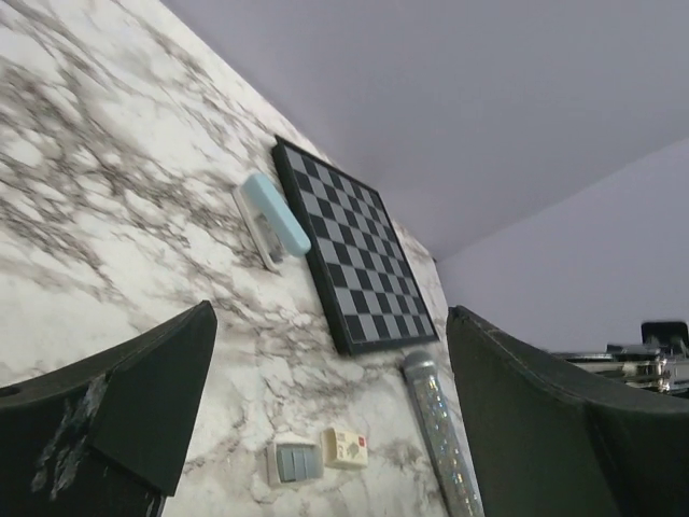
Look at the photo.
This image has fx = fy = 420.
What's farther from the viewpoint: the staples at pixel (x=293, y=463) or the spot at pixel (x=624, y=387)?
The staples at pixel (x=293, y=463)

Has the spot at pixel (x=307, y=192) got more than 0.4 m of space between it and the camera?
Yes

